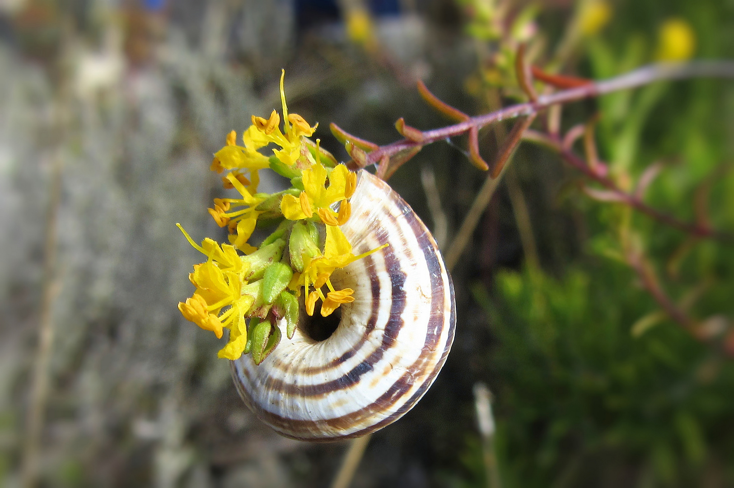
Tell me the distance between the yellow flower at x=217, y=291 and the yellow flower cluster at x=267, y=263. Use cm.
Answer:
0.3 cm
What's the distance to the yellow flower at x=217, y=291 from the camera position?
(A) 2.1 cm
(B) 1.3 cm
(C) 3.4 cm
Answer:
C
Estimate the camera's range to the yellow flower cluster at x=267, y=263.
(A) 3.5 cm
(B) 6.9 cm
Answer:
A
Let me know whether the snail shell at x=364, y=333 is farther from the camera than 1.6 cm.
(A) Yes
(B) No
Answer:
A
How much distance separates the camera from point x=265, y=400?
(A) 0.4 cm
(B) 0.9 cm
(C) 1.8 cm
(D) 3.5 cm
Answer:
D
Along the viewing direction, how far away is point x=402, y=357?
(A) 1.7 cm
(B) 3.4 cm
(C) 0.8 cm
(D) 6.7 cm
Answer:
B
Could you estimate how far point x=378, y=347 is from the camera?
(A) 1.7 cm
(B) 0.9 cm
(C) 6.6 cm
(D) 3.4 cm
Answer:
D
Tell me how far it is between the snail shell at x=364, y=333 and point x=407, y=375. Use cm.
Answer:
0.3 cm
